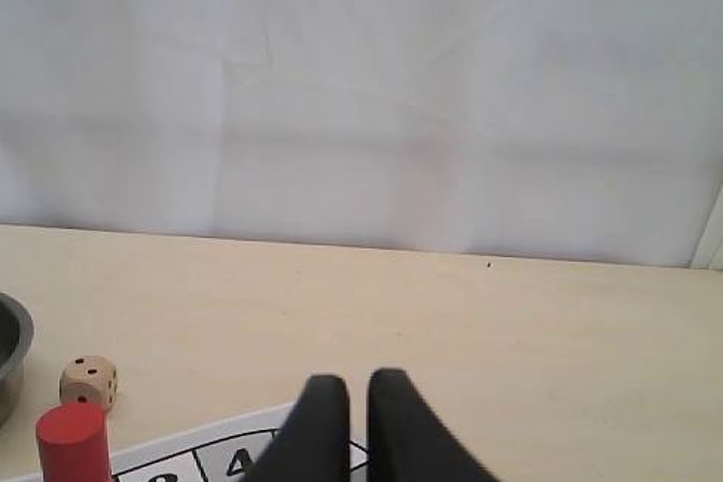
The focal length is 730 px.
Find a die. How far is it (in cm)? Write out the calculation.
Position in the image: (91, 381)
Edge pixels: (62, 375), (116, 386)
Span in pixels = √((116 - 62)² + (386 - 375)²) = 55 px
True span ≈ 3.4 cm
Distance = focal length × true span / span in pixels = 730 × 3.4 / 55 = 45.1 cm
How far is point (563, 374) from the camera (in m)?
0.547
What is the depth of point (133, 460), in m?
0.438
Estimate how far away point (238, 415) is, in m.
0.480
